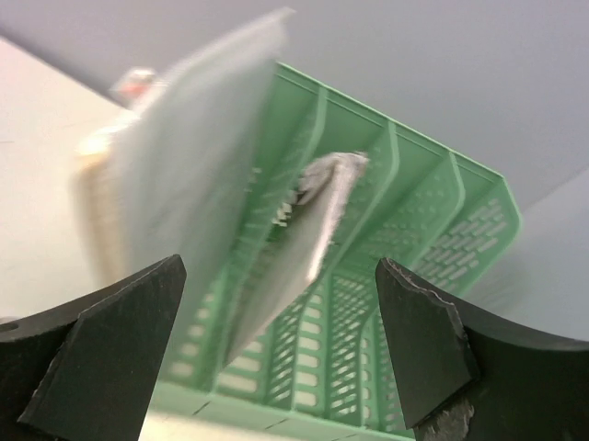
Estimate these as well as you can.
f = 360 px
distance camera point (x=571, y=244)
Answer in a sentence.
The camera sees point (x=571, y=244) at a depth of 41.2 cm.

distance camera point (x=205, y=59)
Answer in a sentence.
The camera sees point (x=205, y=59) at a depth of 20.9 cm.

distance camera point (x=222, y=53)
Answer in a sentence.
The camera sees point (x=222, y=53) at a depth of 22.4 cm.

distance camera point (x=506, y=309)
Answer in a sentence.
The camera sees point (x=506, y=309) at a depth of 44.7 cm.

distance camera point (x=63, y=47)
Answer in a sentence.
The camera sees point (x=63, y=47) at a depth of 55.7 cm.

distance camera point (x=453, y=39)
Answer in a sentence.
The camera sees point (x=453, y=39) at a depth of 40.8 cm.

